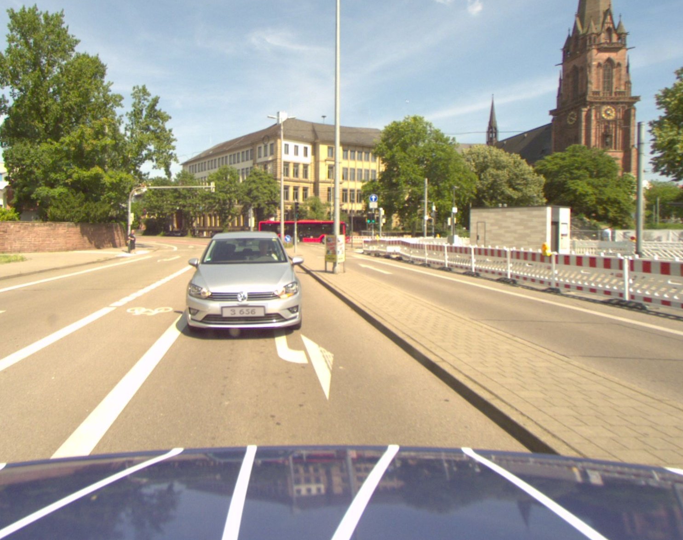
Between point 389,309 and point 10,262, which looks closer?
point 389,309

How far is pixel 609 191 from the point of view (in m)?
88.1

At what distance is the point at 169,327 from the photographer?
712 cm

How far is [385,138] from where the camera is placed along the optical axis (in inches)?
2909

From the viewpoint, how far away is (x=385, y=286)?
12.9 m

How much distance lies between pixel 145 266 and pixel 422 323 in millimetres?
16312

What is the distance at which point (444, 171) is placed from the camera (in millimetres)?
73487

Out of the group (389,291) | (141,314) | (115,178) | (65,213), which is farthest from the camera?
(115,178)

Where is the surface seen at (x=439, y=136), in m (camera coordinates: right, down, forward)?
(14.75, -21.29, 69.74)

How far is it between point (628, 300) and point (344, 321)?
6642mm

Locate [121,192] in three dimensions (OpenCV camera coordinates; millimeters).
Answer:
(-19000, -6639, 32717)

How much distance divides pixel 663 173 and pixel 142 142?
185ft

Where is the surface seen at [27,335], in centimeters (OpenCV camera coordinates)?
(-527, 114, 621)

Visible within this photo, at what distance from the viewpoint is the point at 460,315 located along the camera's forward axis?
8.91m

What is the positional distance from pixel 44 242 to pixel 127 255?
619 cm

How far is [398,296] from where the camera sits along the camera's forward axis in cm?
1025

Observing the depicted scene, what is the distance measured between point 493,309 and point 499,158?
68.2 meters

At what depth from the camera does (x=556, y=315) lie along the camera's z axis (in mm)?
9850

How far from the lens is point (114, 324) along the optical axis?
722cm

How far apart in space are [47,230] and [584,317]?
31.9m

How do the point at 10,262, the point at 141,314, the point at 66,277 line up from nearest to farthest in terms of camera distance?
the point at 141,314
the point at 66,277
the point at 10,262

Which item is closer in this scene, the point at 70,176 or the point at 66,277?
the point at 66,277

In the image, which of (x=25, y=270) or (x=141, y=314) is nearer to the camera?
(x=141, y=314)
